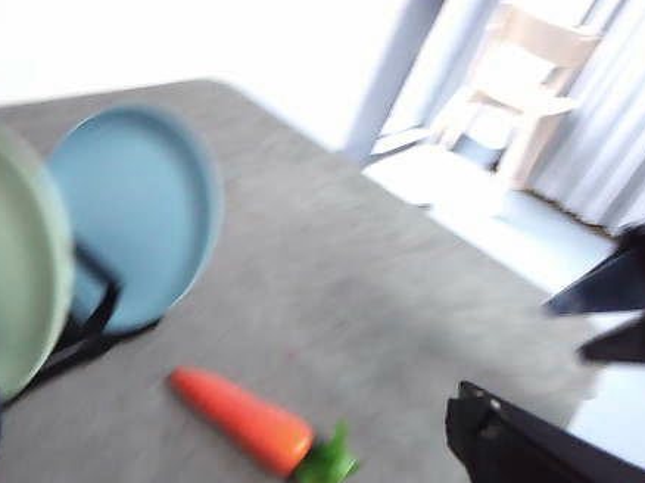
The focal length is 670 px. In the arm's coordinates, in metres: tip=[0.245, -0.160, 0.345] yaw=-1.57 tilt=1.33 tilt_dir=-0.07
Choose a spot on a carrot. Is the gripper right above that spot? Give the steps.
Carrot: pixel (274, 436)
Spot straight below the gripper: below the picture
Error right in the picture ≈ 0.118 m
Error up in the picture ≈ 0.270 m
Picture right, in the arm's axes = (cos(yaw), sin(yaw)) = (cos(-1.57), sin(-1.57)) = (0.001, -1.000)
Picture up, in the arm's axes = (-sin(yaw), cos(yaw)) = (1.000, 0.001)
Move = error right × picture right + error up × picture up = 0.118 × (0.001, -1.000) + 0.270 × (1.000, 0.001) = (0.270, -0.118) m
Goal = tip + move = (0.245, -0.160) + (0.270, -0.118) = (0.515, -0.278) m
Length of the move = √(0.270² + (-0.118)²) = 0.295 m
Lined up (within 0.02 m)? 0.295 ≥ 0.02, so no
